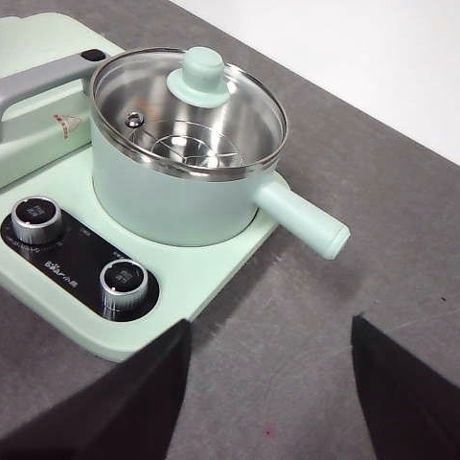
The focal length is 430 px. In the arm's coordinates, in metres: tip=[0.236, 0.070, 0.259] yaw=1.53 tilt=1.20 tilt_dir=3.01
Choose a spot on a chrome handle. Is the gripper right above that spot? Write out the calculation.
Chrome handle: pixel (12, 96)
Going straight down, the gripper lands: below the picture
Error right in the picture ≈ -0.179 m
Error up in the picture ≈ 0.237 m
Picture right, in the arm's axes = (cos(yaw), sin(yaw)) = (cos(1.53), sin(1.53)) = (0.041, 0.999)
Picture up, in the arm's axes = (-sin(yaw), cos(yaw)) = (-0.999, 0.041)
Move = error right × picture right + error up × picture up = -0.179 × (0.041, 0.999) + 0.237 × (-0.999, 0.041) = (-0.244, -0.169) m
New position = tip + move = (0.236, 0.070) + (-0.244, -0.169) = (-0.008, -0.099) m
Length of the move = √((-0.244)² + (-0.169)²) = 0.297 m
Lined up (within 0.02 m)? 0.297 ≥ 0.02, so no
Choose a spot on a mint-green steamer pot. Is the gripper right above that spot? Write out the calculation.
Mint-green steamer pot: pixel (173, 200)
Going straight down, the gripper lands: below the picture
Error right in the picture ≈ -0.046 m
Error up in the picture ≈ 0.181 m
Picture right, in the arm's axes = (cos(yaw), sin(yaw)) = (cos(1.53), sin(1.53)) = (0.041, 0.999)
Picture up, in the arm's axes = (-sin(yaw), cos(yaw)) = (-0.999, 0.041)
Move = error right × picture right + error up × picture up = -0.046 × (0.041, 0.999) + 0.181 × (-0.999, 0.041) = (-0.183, -0.039) m
New position = tip + move = (0.236, 0.070) + (-0.183, -0.039) = (0.053, 0.031) m
Length of the move = √((-0.183)² + (-0.039)²) = 0.187 m
Lined up (within 0.02 m)? 0.187 ≥ 0.02, so no
